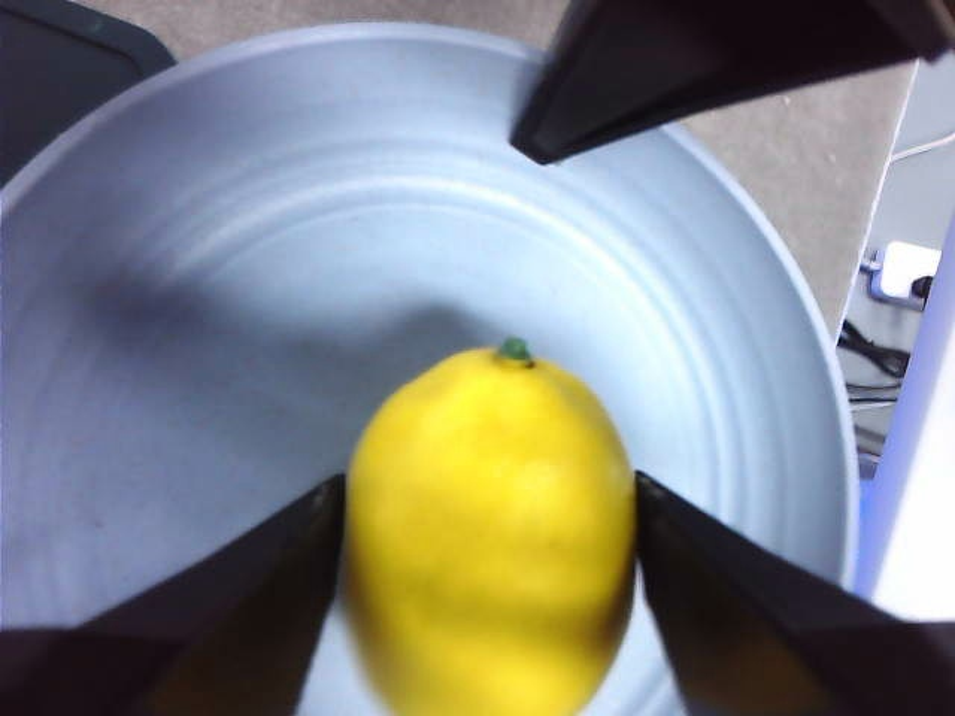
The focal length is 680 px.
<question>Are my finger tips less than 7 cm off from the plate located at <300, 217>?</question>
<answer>no</answer>
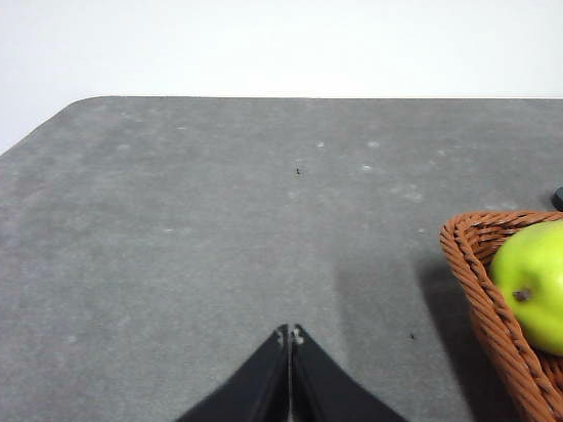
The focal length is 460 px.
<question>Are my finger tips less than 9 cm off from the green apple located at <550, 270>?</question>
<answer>no</answer>
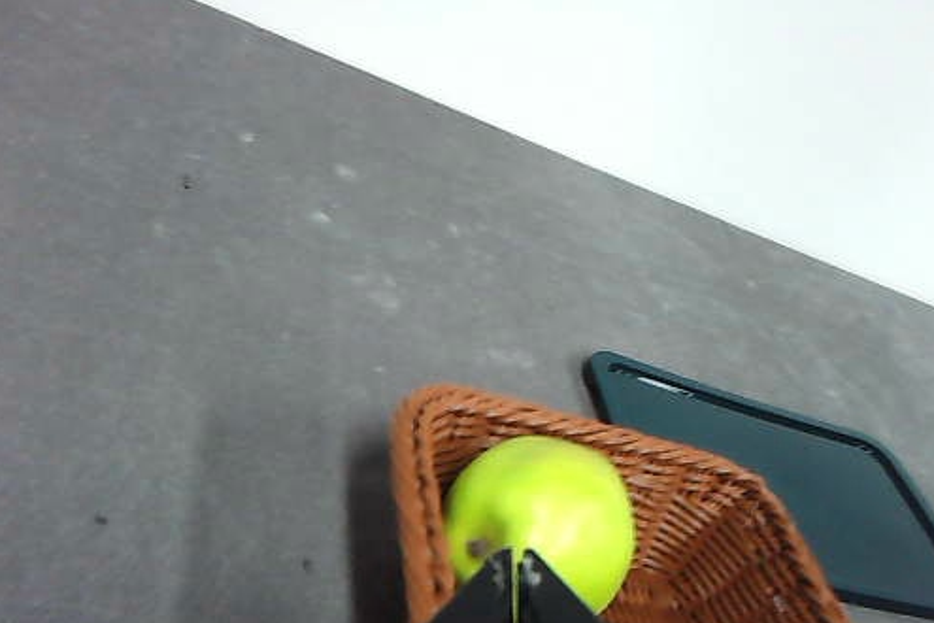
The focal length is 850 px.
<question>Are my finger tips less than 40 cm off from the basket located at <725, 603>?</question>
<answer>yes</answer>
